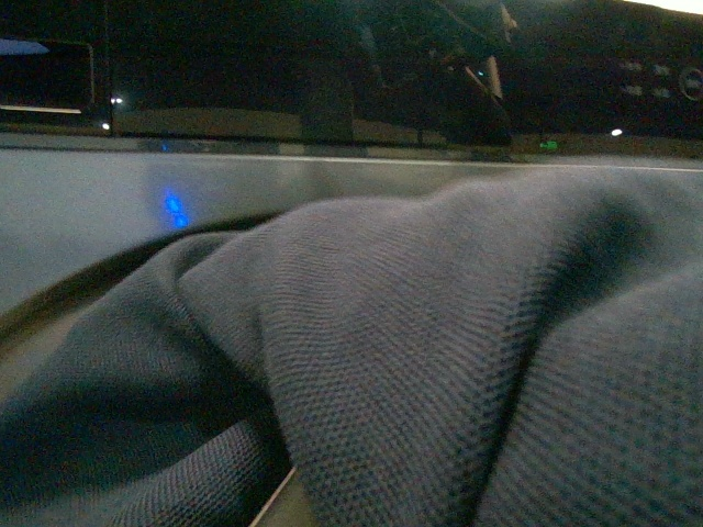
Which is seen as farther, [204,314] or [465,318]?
[204,314]

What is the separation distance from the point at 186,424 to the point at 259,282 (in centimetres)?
4.3

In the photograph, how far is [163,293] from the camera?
0.10 metres

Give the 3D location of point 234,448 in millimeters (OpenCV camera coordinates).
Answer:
(-22, 33, 81)

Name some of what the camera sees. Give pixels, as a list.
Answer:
- mesh-knit clothes (417, 362)

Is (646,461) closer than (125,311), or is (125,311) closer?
(646,461)

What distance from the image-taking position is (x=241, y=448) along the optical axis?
0.267 feet

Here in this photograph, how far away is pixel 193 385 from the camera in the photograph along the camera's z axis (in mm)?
91

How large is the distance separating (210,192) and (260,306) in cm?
13.4

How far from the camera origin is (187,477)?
78 mm

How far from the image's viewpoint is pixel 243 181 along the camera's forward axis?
194mm

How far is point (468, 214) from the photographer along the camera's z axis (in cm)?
6.8

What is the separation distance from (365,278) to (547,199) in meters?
0.03

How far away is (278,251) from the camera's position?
0.08 meters

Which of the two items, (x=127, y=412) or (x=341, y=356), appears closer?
(x=341, y=356)

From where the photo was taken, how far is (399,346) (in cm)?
6.0

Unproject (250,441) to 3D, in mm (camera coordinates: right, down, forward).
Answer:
(-19, 33, 83)

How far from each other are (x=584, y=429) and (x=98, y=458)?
9.7 centimetres
